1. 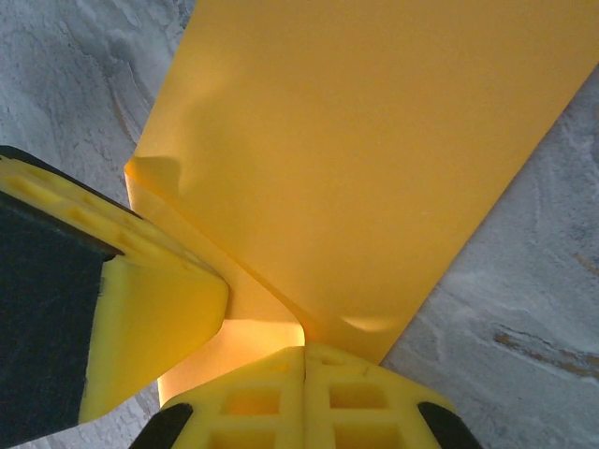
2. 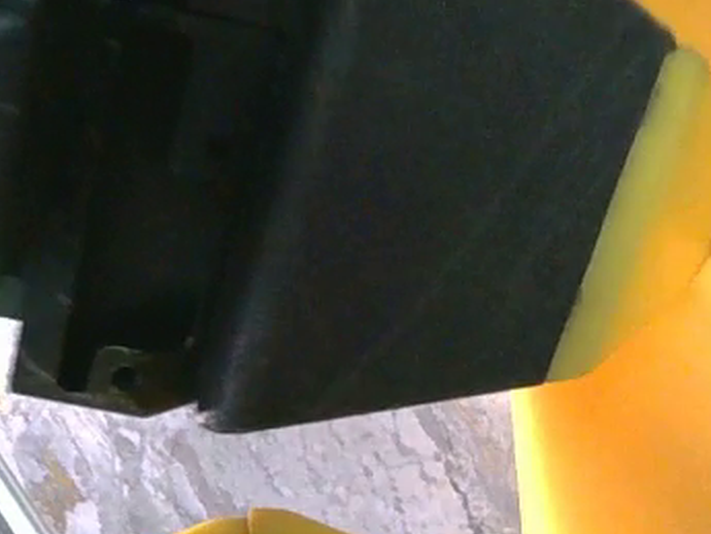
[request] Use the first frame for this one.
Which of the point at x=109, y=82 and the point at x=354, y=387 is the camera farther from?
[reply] the point at x=109, y=82
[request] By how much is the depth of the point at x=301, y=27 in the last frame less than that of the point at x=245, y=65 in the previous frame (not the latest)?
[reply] 1.1 inches
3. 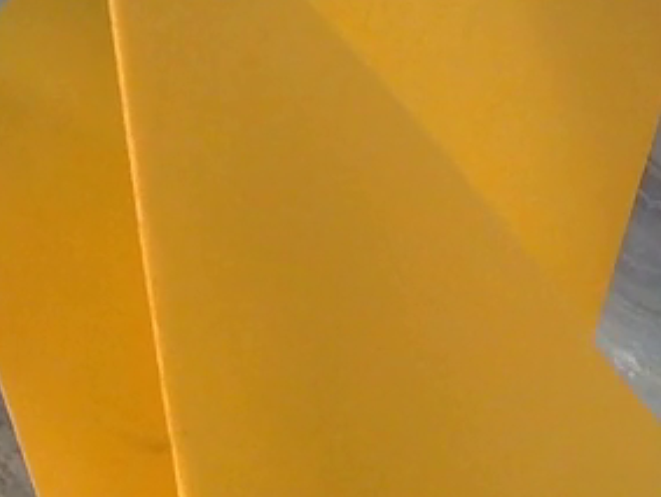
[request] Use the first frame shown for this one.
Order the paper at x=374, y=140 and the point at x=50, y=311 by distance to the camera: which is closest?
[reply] the point at x=50, y=311
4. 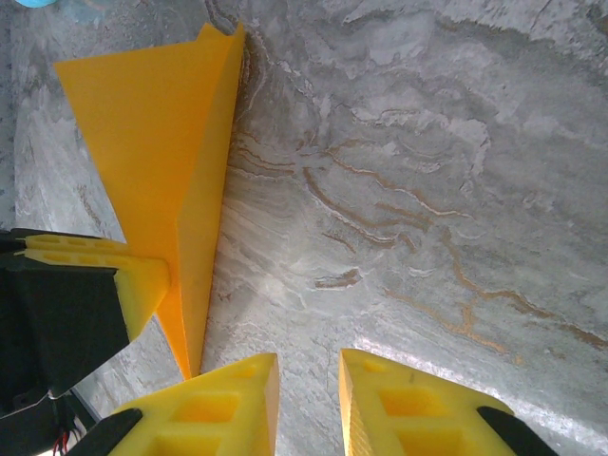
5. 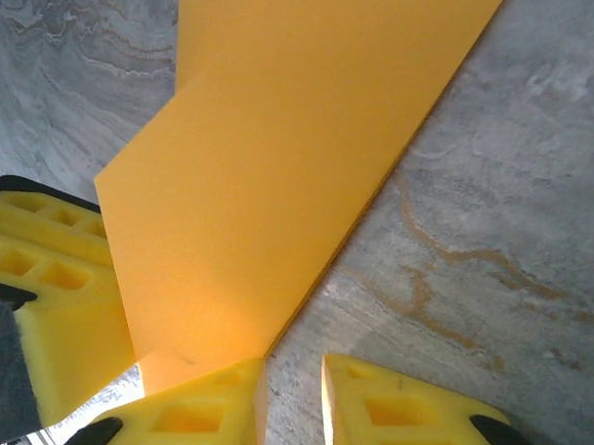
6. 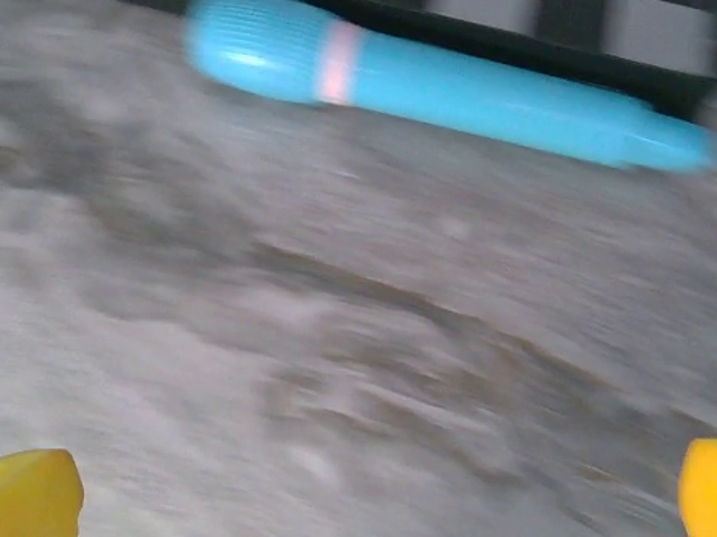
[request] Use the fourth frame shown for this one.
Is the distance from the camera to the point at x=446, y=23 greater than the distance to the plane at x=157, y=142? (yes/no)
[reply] no
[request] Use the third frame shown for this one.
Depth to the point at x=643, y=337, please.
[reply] 5.4 inches
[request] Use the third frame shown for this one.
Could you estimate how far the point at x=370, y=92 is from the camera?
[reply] 3.9 inches
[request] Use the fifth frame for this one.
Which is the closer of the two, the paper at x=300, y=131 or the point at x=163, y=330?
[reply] the paper at x=300, y=131
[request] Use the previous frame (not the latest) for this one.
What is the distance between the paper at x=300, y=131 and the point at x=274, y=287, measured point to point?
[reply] 1.5 inches
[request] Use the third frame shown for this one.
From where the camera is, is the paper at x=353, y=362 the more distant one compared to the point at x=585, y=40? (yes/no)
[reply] no
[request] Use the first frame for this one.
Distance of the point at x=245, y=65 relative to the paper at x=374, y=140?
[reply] 1.7 inches
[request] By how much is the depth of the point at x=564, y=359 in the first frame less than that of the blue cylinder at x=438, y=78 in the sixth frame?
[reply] 7.3 inches
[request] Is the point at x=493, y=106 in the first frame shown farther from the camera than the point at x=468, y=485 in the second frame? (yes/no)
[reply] no
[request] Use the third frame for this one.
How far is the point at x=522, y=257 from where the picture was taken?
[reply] 4.3 inches
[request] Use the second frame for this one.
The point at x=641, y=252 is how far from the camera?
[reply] 3.3 inches
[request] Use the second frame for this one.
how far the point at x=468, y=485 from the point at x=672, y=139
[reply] 2.9 inches
